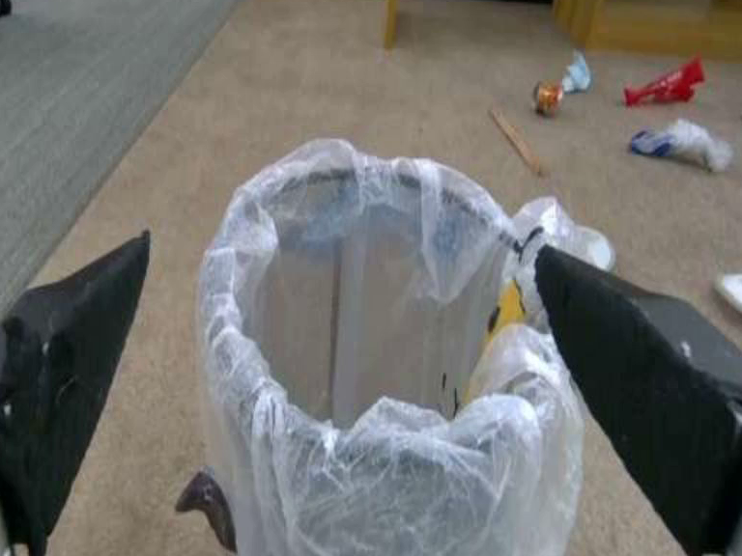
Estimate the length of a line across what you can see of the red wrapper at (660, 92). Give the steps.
Real span ≈ 19.7 cm
Edge pixels: (630, 105), (703, 74)
Span in the image = √((703 − 630)² + (105 − 74)²) = 79 px
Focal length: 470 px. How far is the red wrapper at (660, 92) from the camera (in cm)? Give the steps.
Depth = focal length × real span ÷ span in the image = 470 × 19.7 ÷ 79 = 117.2 cm
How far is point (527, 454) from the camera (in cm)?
22.1
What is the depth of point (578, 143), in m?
1.072
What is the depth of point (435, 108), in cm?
117.5
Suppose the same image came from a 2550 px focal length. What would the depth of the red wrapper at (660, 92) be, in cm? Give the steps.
Depth = focal length × real span ÷ span in the image = 2550 × 19.7 ÷ 79 = 635.9 cm
